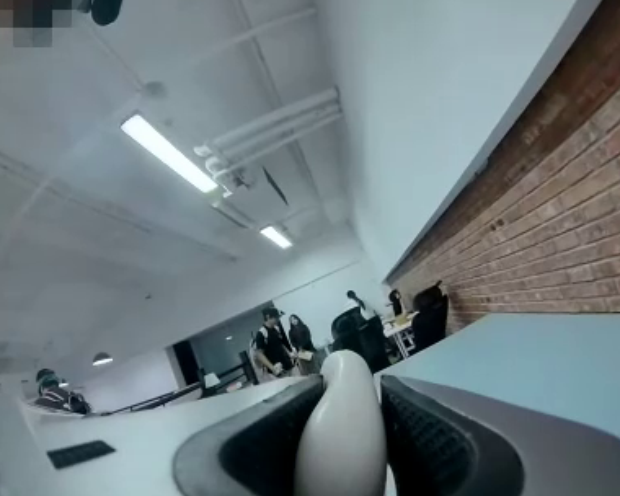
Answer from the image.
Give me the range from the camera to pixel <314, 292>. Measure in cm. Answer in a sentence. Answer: From where the picture was taken, pixel <314, 292> is about 523.3 centimetres away.
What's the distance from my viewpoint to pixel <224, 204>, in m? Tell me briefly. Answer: From the lens, pixel <224, 204> is about 2.907 metres away.
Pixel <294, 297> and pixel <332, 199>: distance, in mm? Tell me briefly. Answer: Pixel <294, 297> and pixel <332, 199> sit about 2226 millimetres from each other.
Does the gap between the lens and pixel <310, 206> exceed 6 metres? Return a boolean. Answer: False
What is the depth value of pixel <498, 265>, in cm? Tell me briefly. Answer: In camera coordinates, pixel <498, 265> has a depth of 98.6 centimetres.
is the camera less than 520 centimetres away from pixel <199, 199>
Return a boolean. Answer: True
